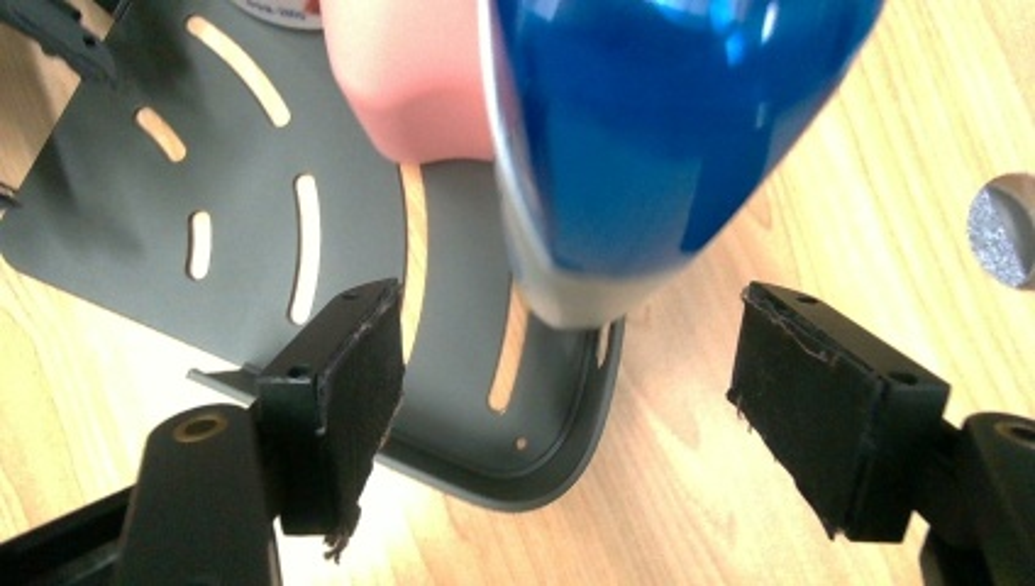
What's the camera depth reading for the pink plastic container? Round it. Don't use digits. thirteen centimetres
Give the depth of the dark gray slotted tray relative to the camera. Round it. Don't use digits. twenty centimetres
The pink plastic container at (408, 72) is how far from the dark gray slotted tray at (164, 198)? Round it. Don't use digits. thirteen centimetres
